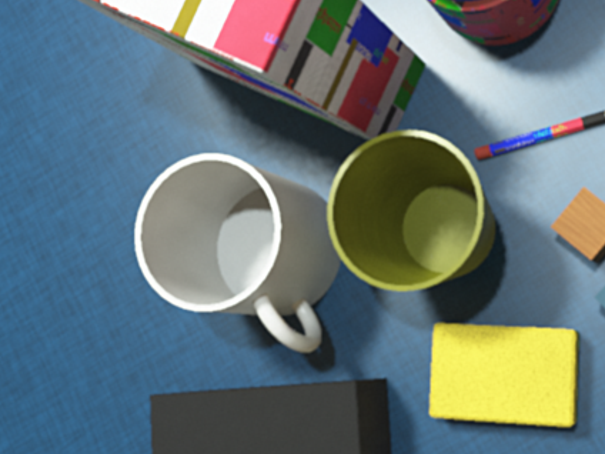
Give me the range from the camera to the cup at [410, 212]. In centimeters, please. Answer: 73.9
How far from the camera would you say the mug at [231, 241] is? In centimeters, please. Answer: 78.1
Taking the point at [567, 421] as the reference, how far behind it is the point at [271, 139] in depth? In centimeters, please. Answer: 11.5
How far away from the viewer does the cube at [590, 224] sit? In centimeters, please. Answer: 66.9
Give me the depth of the point at [153, 446]. In centimeters, please. Answer: 71.6
Find the depth of the point at [420, 256]. In centimeters, please. Answer: 73.3
Tell me how far into the scene the point at [425, 177] sits, measured from the camera. In centimeters, please. Answer: 71.6
